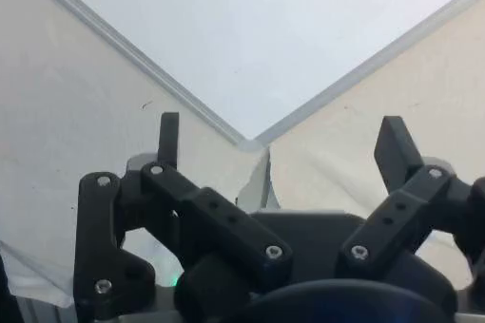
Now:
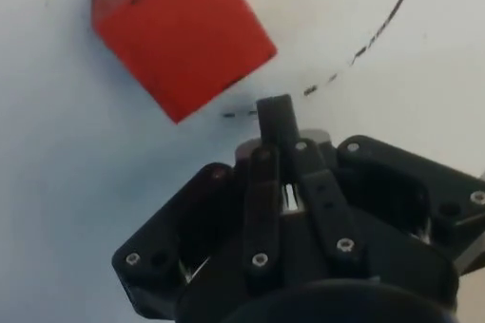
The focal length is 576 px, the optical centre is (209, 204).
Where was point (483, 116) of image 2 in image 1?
out of view
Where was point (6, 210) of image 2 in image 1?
out of view
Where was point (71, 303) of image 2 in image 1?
out of view
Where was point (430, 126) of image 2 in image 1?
out of view
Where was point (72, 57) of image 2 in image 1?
out of view
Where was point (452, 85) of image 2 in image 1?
out of view
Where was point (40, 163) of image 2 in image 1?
out of view
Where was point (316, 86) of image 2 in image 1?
out of view
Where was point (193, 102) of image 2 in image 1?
out of view
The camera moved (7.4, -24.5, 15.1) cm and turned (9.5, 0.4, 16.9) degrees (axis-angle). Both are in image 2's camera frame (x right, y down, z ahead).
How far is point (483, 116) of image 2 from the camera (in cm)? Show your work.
Match in image 1: out of view, so can't triangulate
Depth ≈ 32.9 cm
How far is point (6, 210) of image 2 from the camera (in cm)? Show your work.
Match in image 1: out of view, so can't triangulate
Depth ≈ 31.2 cm
